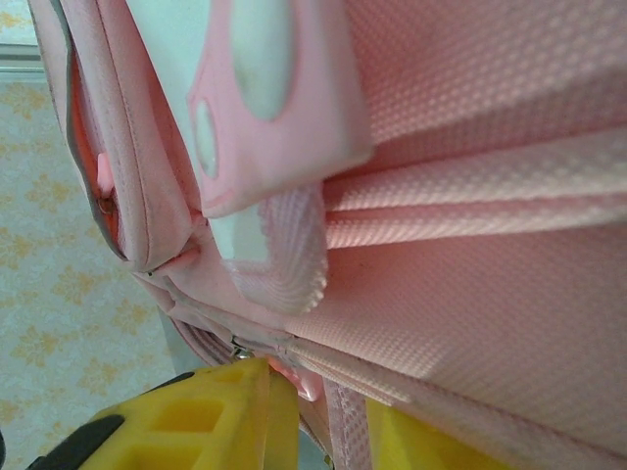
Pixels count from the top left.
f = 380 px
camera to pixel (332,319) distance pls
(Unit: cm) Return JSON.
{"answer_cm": 7.4}
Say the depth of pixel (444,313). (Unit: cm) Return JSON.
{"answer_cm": 5.8}
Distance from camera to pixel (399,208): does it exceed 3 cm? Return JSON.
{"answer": true}
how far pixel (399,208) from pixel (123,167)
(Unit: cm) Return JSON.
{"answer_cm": 10.5}
